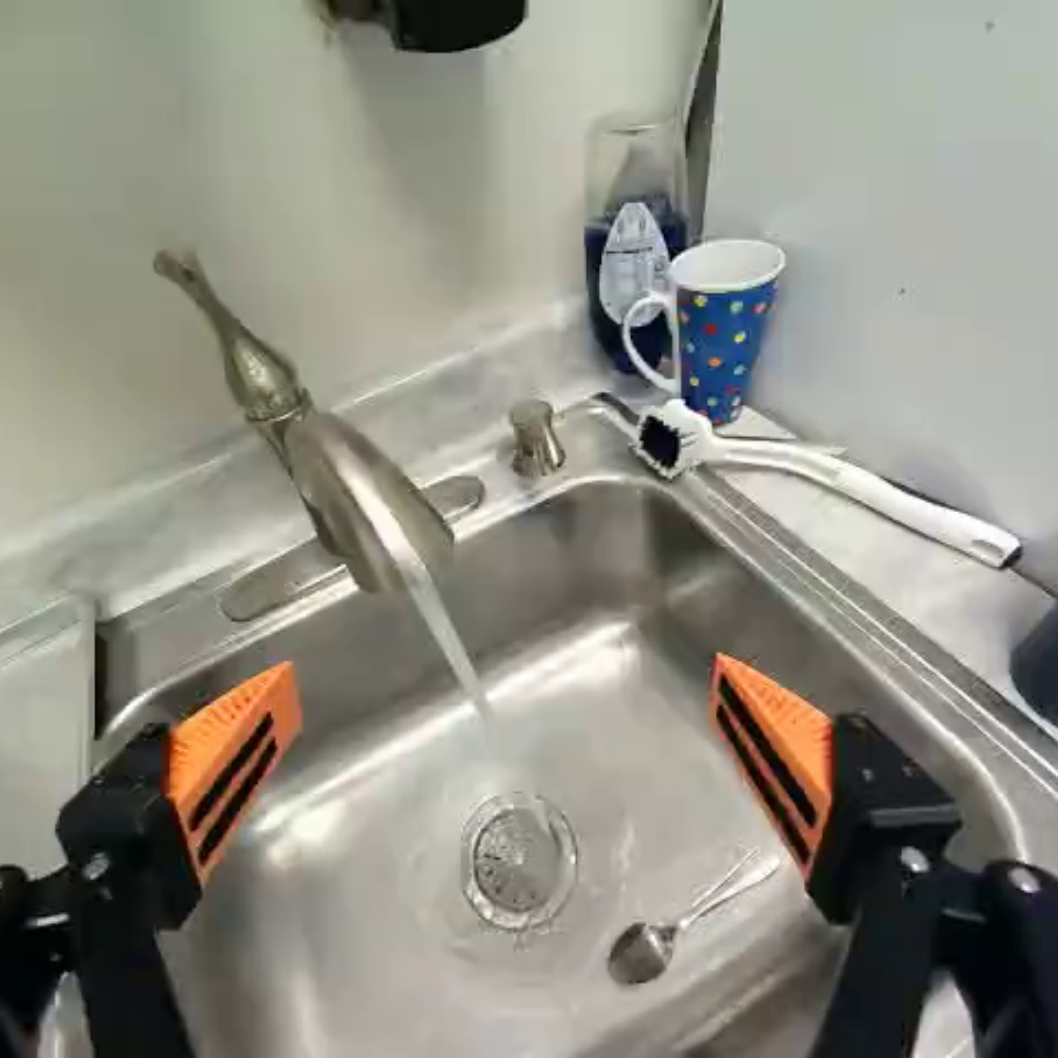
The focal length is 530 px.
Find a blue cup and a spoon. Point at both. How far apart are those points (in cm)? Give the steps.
Blue cup: at (721, 331), depth ≈ 43.1 cm
Spoon: at (644, 951), depth ≈ 43.6 cm
Difference across the image ≈ 51.7 cm
Depth difference = 43.6 − 43.1 = 0.5 cm
Distance = √(difference across the image² + depth difference²) = √(51.7² + 0.5²) = 51.7 cm
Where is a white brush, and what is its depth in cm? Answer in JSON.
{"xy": [854, 483], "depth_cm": 41.9}
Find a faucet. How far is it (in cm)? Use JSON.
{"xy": [351, 492], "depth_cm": 24.2}
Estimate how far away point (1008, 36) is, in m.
0.249
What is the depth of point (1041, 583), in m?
0.355
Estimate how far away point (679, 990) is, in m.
0.412
